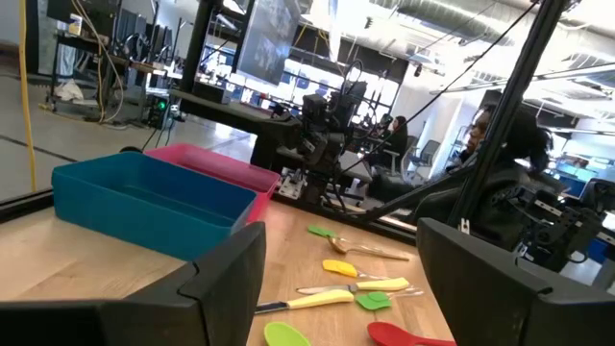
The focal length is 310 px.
(1) Could you estimate how far the point at [438, 227] is from the camera?
A. 9.5 cm
B. 5.5 cm
Solution: A. 9.5 cm
(2) What depth does the camera see the point at [130, 167] at?
A. 13.1 cm
B. 6.3 cm
C. 27.1 cm
D. 56.1 cm
Solution: D. 56.1 cm
(3) In terms of depth, which comes first from the camera: the point at [130, 278] or the point at [76, 215]?
A. the point at [130, 278]
B. the point at [76, 215]
Solution: A. the point at [130, 278]
(4) What is the Euclidean distance between the point at [83, 154] and the point at [438, 227]?
A. 203.0 cm
B. 347.3 cm
C. 118.6 cm
Solution: B. 347.3 cm
